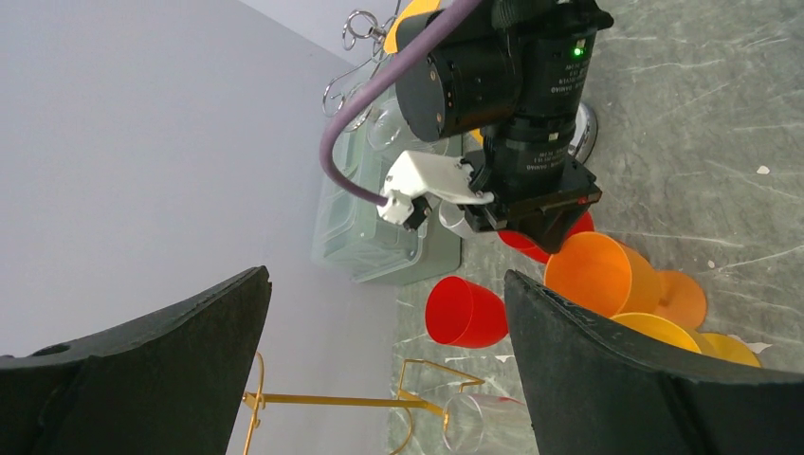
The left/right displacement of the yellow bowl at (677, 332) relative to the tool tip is 8.6 inches right.
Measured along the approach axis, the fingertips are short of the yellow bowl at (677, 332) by 2.2 inches.
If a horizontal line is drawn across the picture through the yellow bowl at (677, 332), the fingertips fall above it.
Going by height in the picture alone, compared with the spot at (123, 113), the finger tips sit lower.
